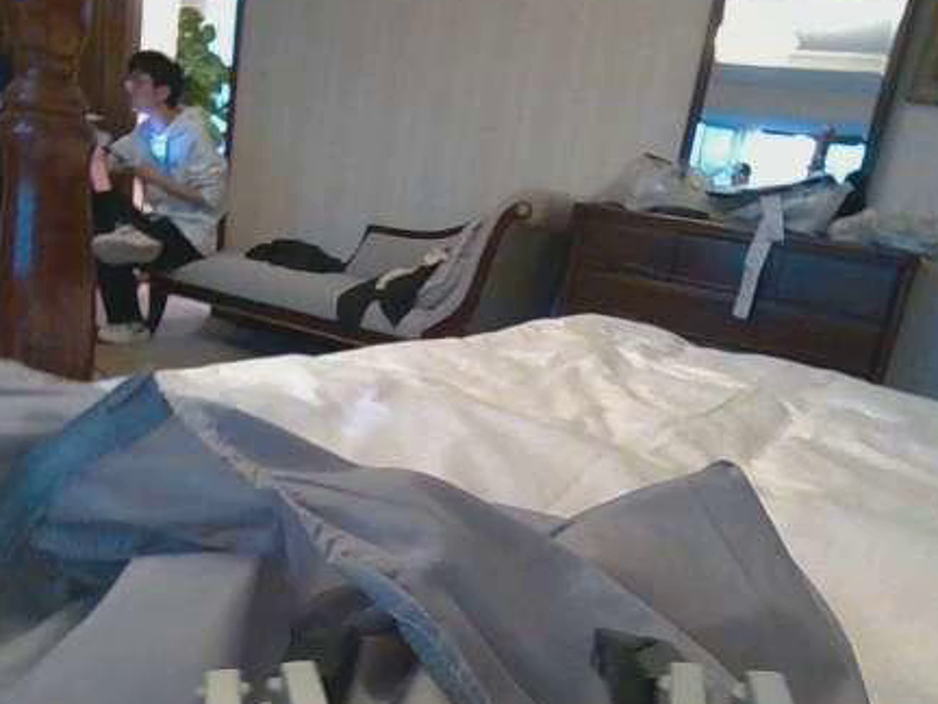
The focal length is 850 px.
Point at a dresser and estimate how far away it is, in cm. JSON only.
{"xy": [828, 303], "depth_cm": 279.7}
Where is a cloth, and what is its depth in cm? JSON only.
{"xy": [181, 151], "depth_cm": 365.1}
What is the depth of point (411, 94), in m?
3.932
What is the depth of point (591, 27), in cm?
347.5
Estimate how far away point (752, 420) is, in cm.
101.7
